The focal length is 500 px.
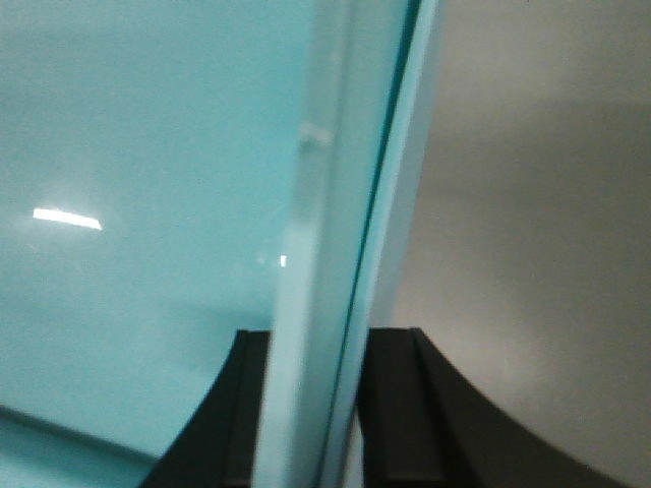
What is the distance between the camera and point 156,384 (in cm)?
18.2

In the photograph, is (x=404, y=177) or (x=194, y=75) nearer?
(x=404, y=177)

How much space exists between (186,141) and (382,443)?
12.7 cm

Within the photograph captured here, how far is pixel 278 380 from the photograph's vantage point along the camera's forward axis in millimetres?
74

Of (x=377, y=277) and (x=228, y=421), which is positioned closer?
(x=228, y=421)

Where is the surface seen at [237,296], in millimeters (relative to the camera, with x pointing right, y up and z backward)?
(-30, -23, -171)

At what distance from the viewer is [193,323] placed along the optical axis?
0.17 m

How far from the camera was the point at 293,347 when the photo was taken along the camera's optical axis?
0.07 metres

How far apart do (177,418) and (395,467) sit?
12.7cm

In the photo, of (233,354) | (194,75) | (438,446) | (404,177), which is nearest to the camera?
(438,446)

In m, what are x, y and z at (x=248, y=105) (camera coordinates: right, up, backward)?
(-0.026, 0.042, -0.170)

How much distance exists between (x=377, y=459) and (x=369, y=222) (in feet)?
0.16

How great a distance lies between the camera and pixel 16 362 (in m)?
0.20

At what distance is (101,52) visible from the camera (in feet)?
0.60

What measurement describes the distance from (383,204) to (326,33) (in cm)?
7.3

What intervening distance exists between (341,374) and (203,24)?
0.13 m

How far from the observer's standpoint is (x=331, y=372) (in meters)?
0.09

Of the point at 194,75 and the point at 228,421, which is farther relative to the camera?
the point at 194,75

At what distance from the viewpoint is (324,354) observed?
3.38 inches

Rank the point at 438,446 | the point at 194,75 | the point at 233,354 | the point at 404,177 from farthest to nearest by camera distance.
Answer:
the point at 194,75 > the point at 404,177 > the point at 233,354 > the point at 438,446

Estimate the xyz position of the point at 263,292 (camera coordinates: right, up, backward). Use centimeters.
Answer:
(-2.1, -2.2, -17.0)

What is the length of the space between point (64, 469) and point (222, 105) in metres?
0.14

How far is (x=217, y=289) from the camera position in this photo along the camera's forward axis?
172 mm
